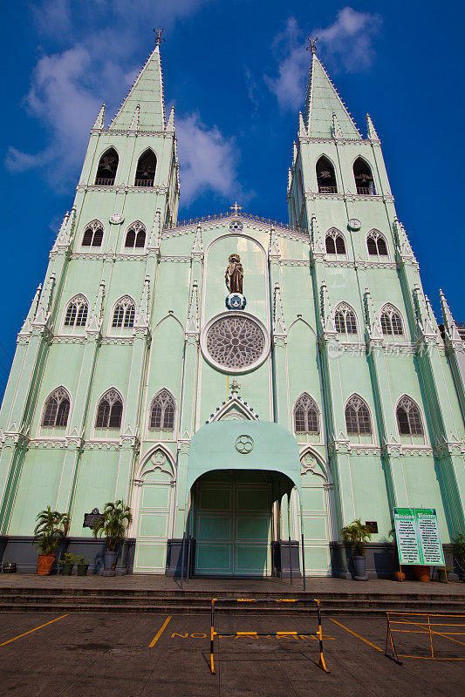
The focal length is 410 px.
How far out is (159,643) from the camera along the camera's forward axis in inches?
302

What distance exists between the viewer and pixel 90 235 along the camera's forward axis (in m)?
25.9

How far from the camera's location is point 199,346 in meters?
22.7

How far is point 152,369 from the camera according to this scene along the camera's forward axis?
22.1 metres

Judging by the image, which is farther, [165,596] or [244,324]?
[244,324]

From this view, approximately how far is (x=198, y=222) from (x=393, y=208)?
41.8 ft

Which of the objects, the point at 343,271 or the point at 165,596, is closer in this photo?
the point at 165,596

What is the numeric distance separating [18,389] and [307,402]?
1423 cm

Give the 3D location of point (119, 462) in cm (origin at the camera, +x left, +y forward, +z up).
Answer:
(521, 1905, -523)

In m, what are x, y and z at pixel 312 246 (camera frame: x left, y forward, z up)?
(-4.98, 25.73, 6.36)

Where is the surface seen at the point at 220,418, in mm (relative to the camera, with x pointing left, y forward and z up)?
(605, 20547, -3478)

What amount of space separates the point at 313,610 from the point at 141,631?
459 centimetres

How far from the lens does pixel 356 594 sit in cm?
1191

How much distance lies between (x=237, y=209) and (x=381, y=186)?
33.0 ft

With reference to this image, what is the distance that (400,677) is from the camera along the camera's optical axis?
608 cm

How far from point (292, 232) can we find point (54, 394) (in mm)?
17070

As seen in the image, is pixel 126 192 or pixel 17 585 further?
pixel 126 192

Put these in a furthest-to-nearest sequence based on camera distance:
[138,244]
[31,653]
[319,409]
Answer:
1. [138,244]
2. [319,409]
3. [31,653]

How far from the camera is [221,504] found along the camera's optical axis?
65.1ft

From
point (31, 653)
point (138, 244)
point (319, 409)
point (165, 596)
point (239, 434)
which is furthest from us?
point (138, 244)

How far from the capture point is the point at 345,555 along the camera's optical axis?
704 inches

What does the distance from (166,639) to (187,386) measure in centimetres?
1355

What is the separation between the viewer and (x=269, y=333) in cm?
2341
